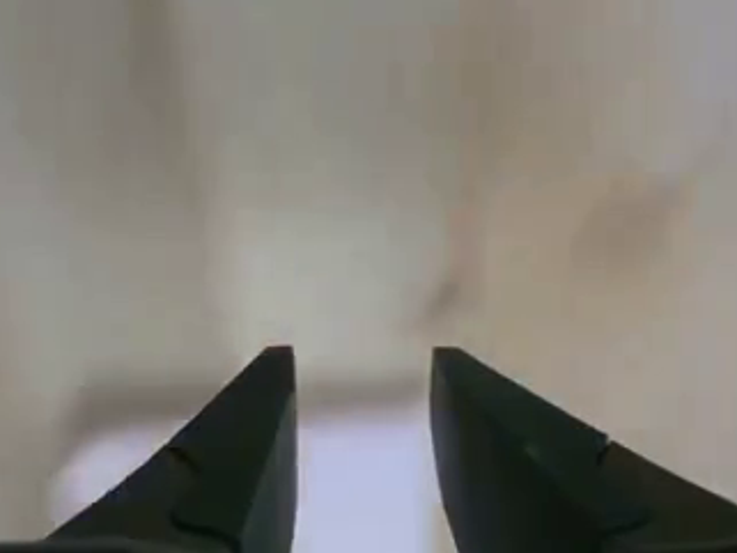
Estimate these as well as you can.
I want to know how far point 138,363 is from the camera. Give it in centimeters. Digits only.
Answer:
16.2
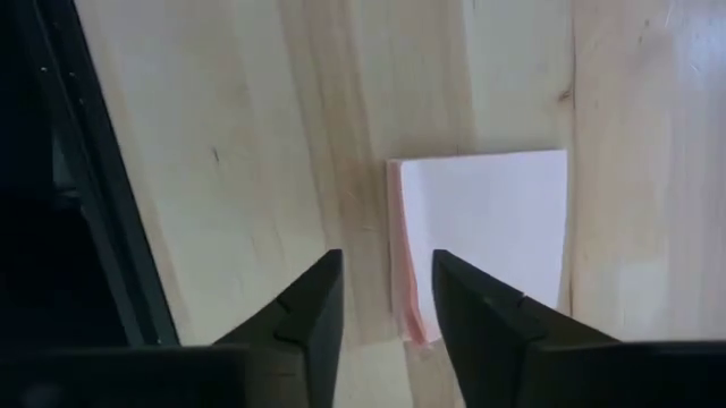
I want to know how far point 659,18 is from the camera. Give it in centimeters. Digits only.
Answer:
15.2
